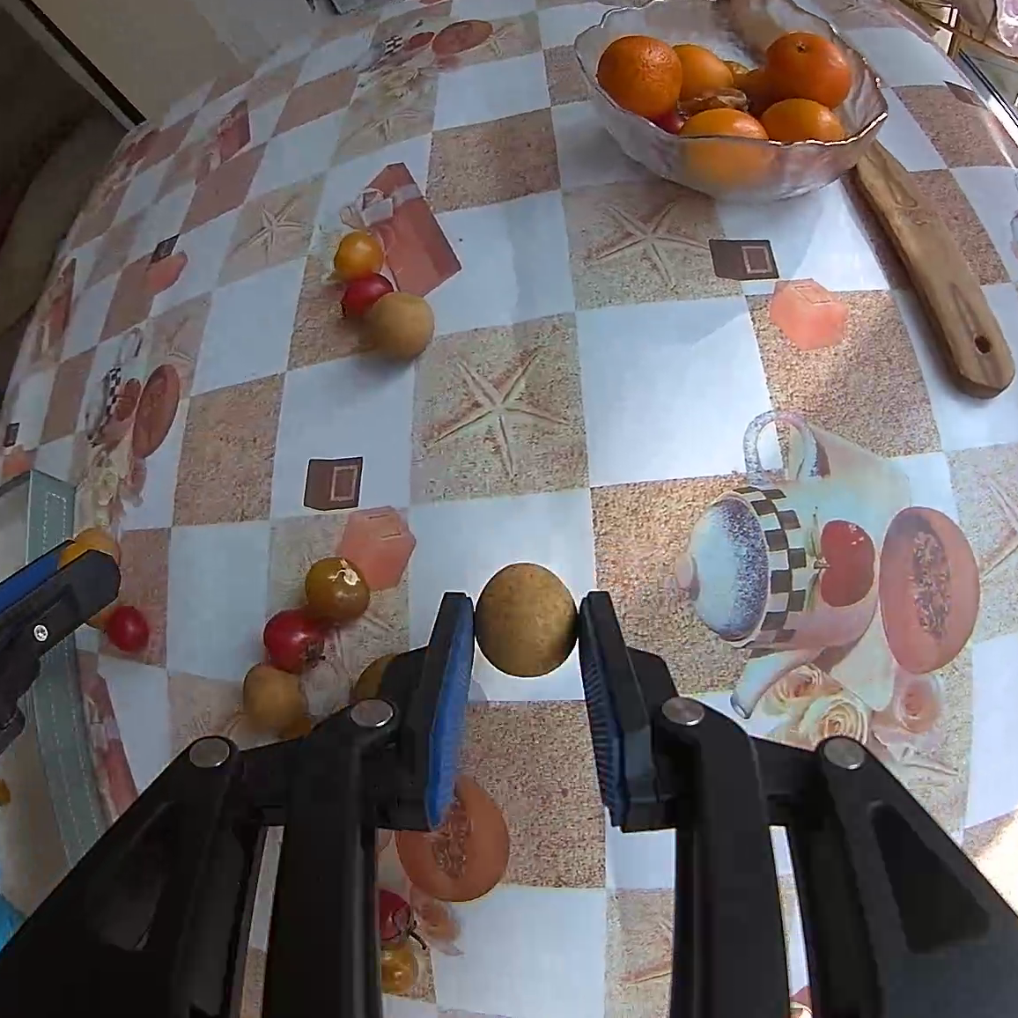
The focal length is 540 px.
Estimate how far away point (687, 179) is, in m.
0.18
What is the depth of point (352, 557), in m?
0.18
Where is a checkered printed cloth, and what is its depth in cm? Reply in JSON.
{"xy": [669, 385], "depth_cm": 17.4}
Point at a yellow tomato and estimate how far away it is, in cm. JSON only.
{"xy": [358, 254], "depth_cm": 20.4}
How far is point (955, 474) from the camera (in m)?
0.14
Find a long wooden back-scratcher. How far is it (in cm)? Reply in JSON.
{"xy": [933, 270], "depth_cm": 15.0}
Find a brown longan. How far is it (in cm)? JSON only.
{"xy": [526, 618], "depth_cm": 11.2}
